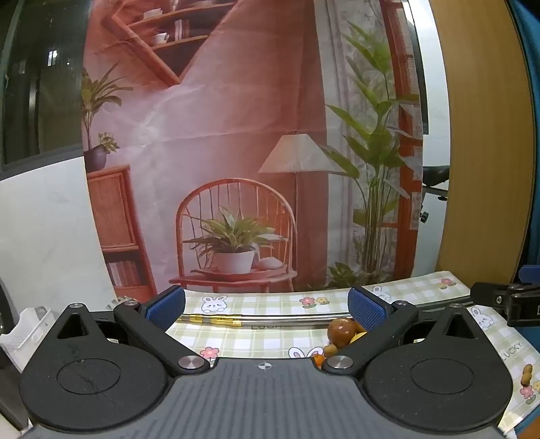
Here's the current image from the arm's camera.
the checked cloth at (257, 338) camera range: 53 cm.
measured depth of the surface at (314, 49): 65 cm.
lens-to-surface at (69, 274) distance: 102 cm.
